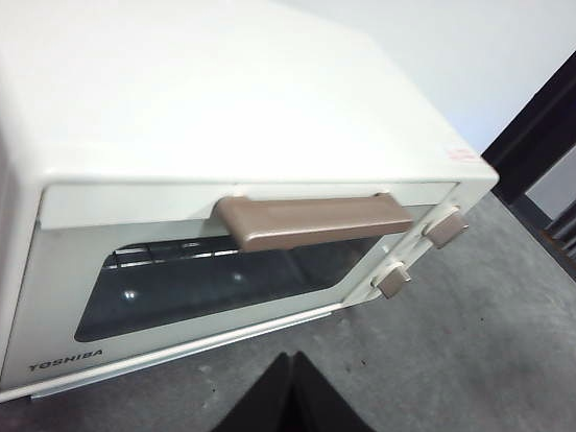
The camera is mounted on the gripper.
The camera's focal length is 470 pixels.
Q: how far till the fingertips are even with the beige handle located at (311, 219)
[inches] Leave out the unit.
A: 5.0
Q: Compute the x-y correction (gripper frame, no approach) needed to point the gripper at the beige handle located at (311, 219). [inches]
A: right 0.3; up 0.1
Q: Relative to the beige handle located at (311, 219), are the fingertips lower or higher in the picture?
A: lower
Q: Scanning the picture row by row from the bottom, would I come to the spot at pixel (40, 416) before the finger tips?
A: yes
